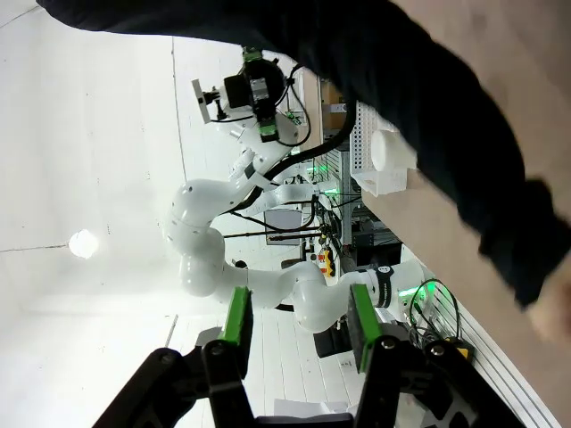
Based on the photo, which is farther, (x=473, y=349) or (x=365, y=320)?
(x=473, y=349)

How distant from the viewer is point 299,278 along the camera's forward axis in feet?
2.95

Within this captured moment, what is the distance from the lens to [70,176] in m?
4.28

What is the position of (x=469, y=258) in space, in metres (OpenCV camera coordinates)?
(0.295, 0.064, 0.463)

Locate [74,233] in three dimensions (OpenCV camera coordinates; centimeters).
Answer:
(-349.1, 24.5, 453.6)

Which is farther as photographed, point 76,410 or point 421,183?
point 76,410

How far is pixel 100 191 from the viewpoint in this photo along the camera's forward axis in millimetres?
4421

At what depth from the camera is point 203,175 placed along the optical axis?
4476mm

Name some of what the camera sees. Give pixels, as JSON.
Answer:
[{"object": "flask", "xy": [386, 163]}]

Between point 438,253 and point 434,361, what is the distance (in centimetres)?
52.2

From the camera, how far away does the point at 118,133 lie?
4.16 metres

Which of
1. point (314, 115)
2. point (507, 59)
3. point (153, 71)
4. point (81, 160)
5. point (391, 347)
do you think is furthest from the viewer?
point (81, 160)

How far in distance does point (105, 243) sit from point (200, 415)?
356.0cm

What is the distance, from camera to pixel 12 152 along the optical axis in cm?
349.1

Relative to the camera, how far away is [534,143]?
0.29 m

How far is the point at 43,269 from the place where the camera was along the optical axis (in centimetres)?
410.6

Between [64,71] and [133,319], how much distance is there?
375.6 cm

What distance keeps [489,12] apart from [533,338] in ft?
1.42
